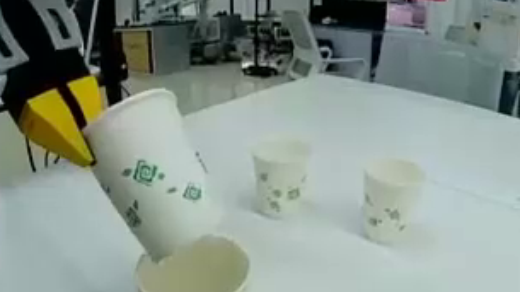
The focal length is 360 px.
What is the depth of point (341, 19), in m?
4.323
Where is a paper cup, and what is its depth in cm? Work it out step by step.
Pixel: (150, 169)
Opposite edges: (120, 103), (181, 244)
Size in pixels = sqrt((181 - 120)^2 + (244 - 103)^2) = 154 px
Physical size: about 8.3 cm
Distance from the camera = focal length * physical size / size in pixels = 360 * 8.3 / 154 = 19.4 cm
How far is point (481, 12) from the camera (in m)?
1.827
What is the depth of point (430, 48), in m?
1.055
